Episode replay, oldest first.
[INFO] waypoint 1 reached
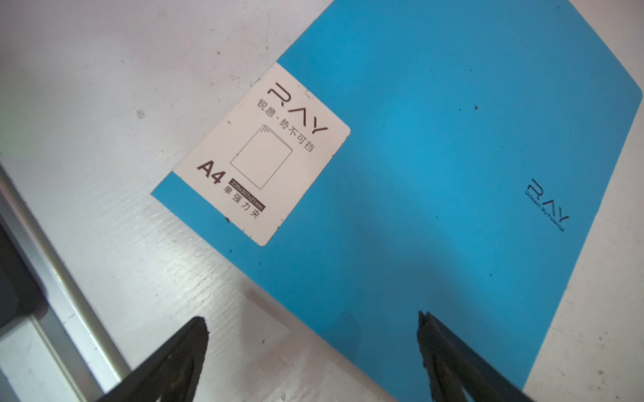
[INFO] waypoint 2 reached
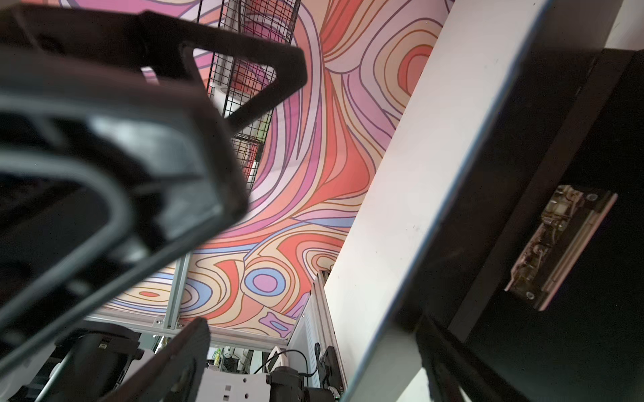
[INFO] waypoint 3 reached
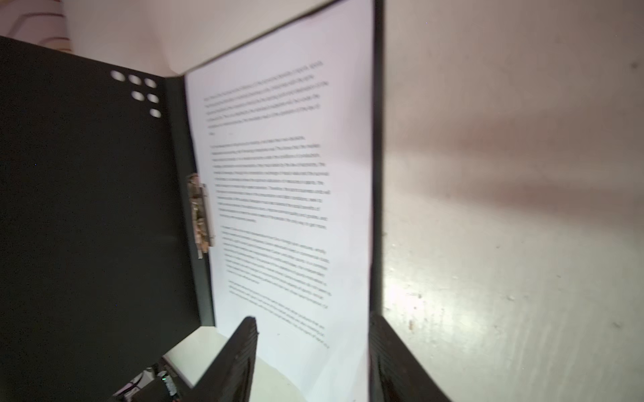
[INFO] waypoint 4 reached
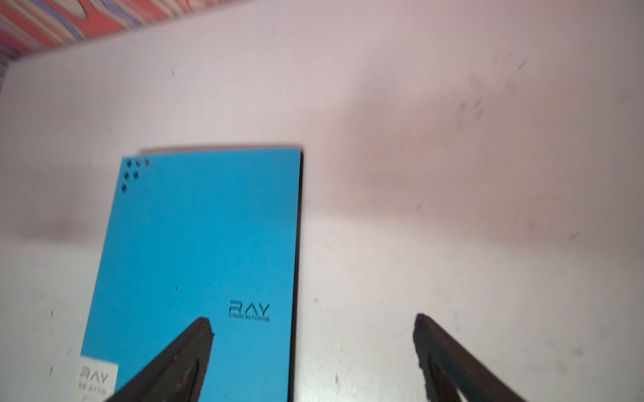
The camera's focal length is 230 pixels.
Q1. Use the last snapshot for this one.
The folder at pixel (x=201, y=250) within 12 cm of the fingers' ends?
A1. No

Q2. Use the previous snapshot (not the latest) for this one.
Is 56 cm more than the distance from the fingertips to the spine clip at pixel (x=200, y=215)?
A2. Yes

